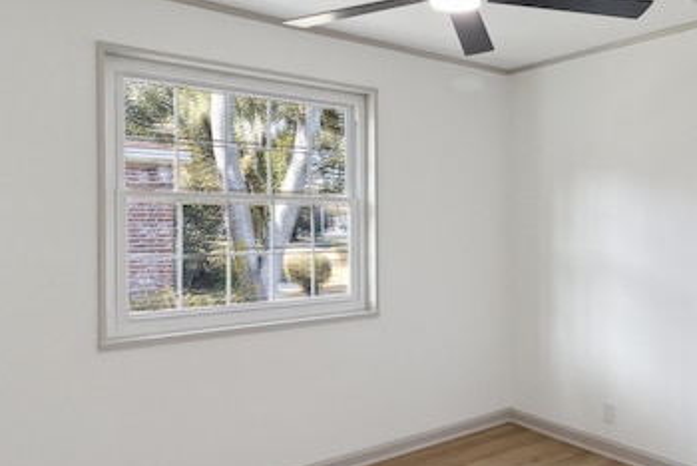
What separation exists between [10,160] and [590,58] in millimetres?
3171

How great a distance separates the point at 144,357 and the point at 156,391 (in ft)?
0.58

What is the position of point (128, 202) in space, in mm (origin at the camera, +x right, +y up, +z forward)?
(-1018, 139, 3243)

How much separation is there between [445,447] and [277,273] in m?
1.60

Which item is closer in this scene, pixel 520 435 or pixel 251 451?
pixel 251 451

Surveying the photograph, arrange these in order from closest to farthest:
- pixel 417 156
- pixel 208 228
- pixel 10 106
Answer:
1. pixel 10 106
2. pixel 208 228
3. pixel 417 156

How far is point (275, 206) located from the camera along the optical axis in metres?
3.67

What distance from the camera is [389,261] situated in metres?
3.96

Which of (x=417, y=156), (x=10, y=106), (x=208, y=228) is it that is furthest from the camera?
(x=417, y=156)

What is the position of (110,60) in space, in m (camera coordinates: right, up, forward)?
(-1.08, 0.80, 3.22)

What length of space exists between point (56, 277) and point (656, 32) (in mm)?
3325

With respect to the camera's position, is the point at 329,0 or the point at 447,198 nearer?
the point at 329,0

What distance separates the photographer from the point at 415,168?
4065 mm

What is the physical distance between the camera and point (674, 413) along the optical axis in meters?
3.31

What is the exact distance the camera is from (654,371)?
3.43m

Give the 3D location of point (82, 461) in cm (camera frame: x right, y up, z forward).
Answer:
(-116, -103, 303)

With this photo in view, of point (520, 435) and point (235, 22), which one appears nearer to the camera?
point (235, 22)

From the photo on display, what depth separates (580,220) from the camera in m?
3.93

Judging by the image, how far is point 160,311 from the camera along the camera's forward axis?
333 cm

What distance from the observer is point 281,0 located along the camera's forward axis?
3.27 m

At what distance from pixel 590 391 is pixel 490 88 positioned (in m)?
2.20

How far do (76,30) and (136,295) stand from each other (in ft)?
4.02

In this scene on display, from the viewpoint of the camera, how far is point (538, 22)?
3.38 m
